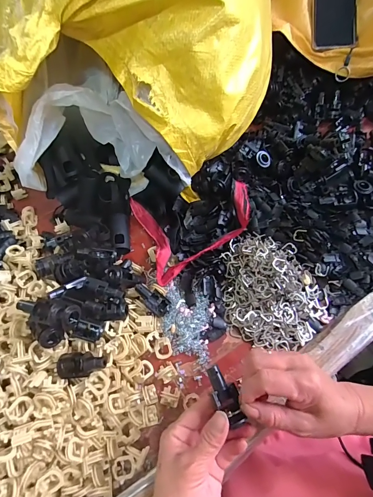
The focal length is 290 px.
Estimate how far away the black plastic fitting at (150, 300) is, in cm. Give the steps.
Opposite edges: (135, 284), (167, 312)
Physical span ≈ 5.7 cm
Apparent span = √((167 - 135)² + (312 - 284)²) = 43 px
Depth = focal length · physical span / apparent span = 290 · 5.7 / 43 = 38.4 cm
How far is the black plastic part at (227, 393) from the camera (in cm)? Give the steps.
Opposite edges: (215, 365), (236, 428)
Physical span ≈ 6.2 cm
Apparent span = √((236 - 215)² + (428 - 365)²) = 66 px
Depth = focal length · physical span / apparent span = 290 · 6.2 / 66 = 27.2 cm
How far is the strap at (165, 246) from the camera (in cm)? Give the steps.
Opposite edges: (131, 212), (248, 193)
Physical span ≈ 18.4 cm
Apparent span = √((248 - 131)² + (212 - 193)²) = 119 px
Depth = focal length · physical span / apparent span = 290 · 18.4 / 119 = 44.8 cm
